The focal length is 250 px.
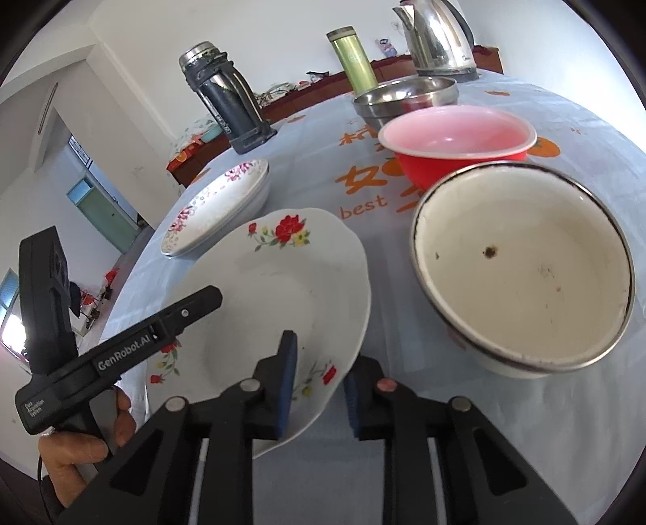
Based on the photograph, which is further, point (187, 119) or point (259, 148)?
point (187, 119)

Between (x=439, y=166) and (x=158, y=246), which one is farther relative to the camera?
(x=158, y=246)

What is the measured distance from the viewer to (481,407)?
7.8cm

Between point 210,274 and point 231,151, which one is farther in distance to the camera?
point 231,151

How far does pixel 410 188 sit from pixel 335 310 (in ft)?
0.41

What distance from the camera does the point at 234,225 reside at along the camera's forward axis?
0.23 m

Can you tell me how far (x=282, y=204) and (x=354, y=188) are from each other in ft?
0.28

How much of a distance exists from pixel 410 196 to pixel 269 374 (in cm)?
16.6

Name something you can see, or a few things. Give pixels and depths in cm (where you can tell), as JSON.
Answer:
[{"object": "steel bowl", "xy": [408, 95]}, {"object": "white enamel bowl", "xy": [521, 267], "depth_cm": 9.6}, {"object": "red bowl", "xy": [456, 141], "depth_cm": 16.2}]

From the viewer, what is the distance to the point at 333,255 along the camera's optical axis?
0.480ft

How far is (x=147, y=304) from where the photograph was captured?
0.928 ft

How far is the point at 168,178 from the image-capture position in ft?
9.26

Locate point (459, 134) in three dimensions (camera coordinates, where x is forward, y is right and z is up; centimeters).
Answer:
(15.7, 12.1, 11.9)

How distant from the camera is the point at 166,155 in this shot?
2.54 m

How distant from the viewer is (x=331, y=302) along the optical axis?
5.44 inches

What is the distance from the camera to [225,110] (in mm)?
463

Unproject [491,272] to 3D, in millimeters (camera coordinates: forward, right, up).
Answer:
(106, 92, 2)

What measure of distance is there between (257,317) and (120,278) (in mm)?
5067
